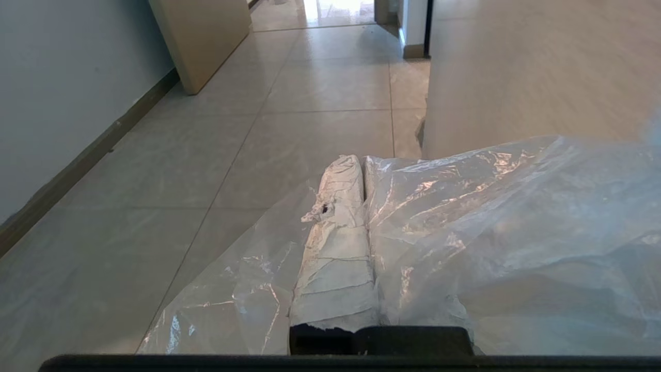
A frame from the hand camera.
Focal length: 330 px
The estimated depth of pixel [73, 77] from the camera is 127.7 cm.
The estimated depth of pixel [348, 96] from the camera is 159.4 cm.
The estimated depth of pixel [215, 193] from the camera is 115.7 cm.
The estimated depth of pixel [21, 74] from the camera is 109.1 cm.
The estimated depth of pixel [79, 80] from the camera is 130.3 cm.
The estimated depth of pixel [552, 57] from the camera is 20.6 cm.
